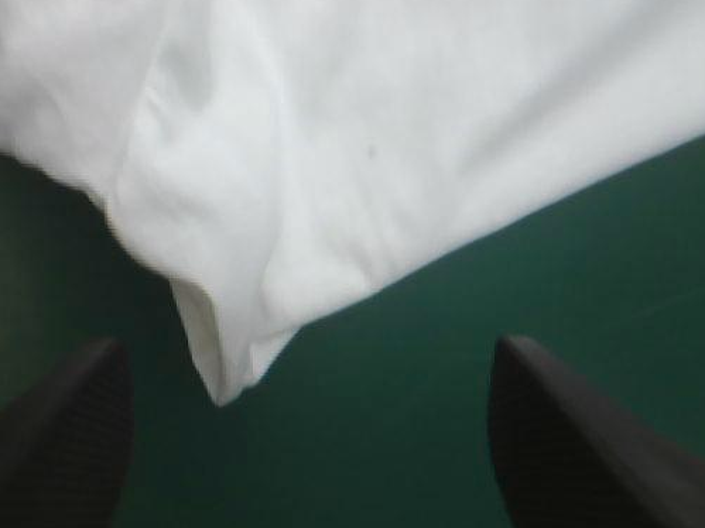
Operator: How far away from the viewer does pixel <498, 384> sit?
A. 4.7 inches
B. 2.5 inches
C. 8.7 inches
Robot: A
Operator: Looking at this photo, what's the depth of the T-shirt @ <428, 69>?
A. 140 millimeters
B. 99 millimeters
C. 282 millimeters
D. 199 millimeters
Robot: D
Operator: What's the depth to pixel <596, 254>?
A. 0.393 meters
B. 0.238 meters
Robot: B
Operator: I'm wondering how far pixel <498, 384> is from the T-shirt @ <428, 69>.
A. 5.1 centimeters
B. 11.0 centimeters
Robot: B
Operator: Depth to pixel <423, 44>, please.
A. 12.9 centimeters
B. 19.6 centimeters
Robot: B
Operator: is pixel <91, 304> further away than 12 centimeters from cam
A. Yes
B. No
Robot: A
